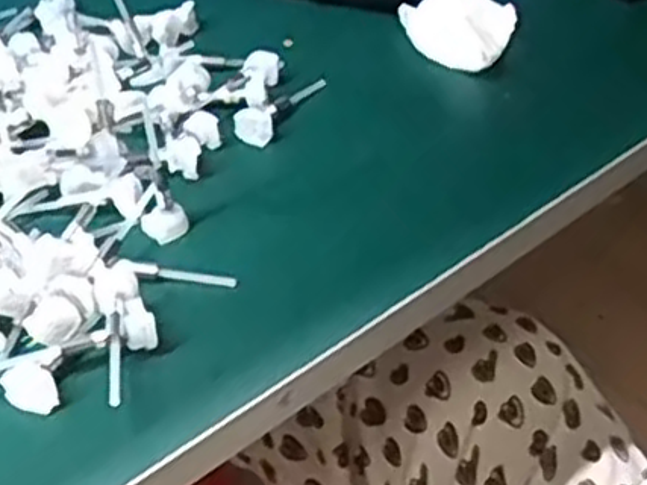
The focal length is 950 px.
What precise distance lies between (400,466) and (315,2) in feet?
0.93

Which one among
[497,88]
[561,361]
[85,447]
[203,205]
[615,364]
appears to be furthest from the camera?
[615,364]

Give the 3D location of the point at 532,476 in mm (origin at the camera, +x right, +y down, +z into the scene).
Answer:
(116, 130, 519)

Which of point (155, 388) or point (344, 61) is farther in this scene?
point (344, 61)

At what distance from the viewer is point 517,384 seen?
55.4 cm

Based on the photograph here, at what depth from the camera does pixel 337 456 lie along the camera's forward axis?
1.996 ft

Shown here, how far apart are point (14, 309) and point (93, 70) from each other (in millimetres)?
171

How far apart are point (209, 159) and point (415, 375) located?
8.03 inches

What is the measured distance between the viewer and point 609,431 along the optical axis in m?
0.55

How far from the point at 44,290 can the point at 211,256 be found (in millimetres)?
72

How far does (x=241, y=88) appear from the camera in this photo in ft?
1.60

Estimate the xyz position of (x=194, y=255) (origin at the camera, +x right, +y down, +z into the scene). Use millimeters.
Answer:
(-54, 6, 403)

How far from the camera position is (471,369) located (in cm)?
56.5

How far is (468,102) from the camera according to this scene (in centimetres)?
50.0

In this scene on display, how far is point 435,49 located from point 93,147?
19.8cm

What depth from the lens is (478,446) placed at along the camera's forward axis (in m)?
0.54

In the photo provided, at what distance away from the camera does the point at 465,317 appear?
59.9cm

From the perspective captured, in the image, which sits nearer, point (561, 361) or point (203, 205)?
point (203, 205)

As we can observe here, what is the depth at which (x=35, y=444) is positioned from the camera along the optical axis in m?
0.33

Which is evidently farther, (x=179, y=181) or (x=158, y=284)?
(x=179, y=181)

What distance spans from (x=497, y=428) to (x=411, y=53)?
0.717ft

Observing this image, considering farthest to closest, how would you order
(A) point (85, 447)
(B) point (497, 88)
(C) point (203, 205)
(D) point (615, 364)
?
(D) point (615, 364) > (B) point (497, 88) > (C) point (203, 205) > (A) point (85, 447)

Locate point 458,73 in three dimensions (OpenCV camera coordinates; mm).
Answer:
(72, -90, 512)
